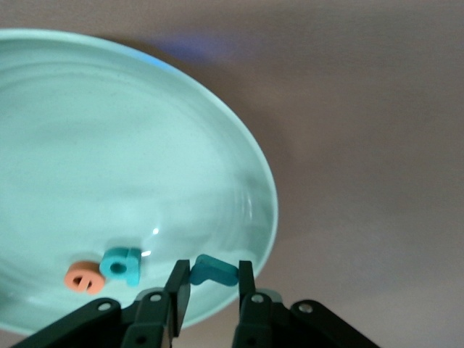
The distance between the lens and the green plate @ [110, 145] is 14.6 cm.
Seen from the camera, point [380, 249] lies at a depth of 22.1 cm.
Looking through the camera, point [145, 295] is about 12.1 cm away.
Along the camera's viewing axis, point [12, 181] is 14.9 cm out.
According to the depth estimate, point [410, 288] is 25.4 cm from the camera.
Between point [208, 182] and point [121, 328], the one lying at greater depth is point [208, 182].
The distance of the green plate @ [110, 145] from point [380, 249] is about 21.0 cm.
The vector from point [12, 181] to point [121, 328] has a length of 10.3 cm.
